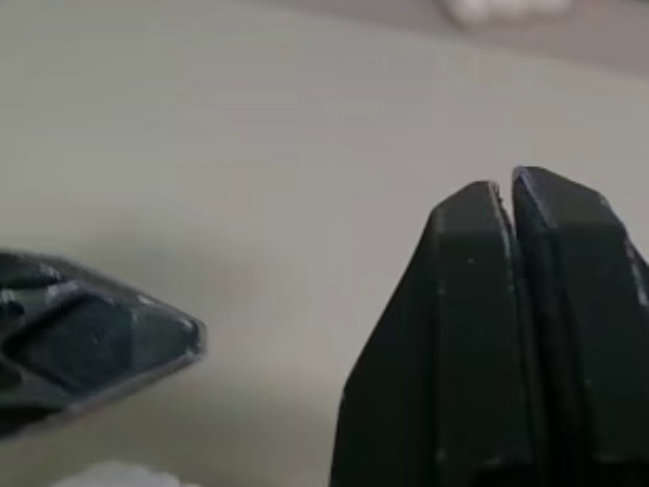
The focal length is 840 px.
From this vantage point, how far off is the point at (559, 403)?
The point at (559, 403) sits about 6.4 centimeters away.
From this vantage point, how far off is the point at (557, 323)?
The point at (557, 323) sits about 6.8 centimeters away.
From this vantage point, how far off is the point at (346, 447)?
The point at (346, 447) sits about 6.5 centimeters away.
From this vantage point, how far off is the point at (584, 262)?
The point at (584, 262) sits about 7.0 centimeters away.
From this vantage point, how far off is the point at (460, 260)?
The point at (460, 260) sits about 7.3 centimeters away.
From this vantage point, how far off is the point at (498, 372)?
The point at (498, 372) sits about 6.3 centimeters away.
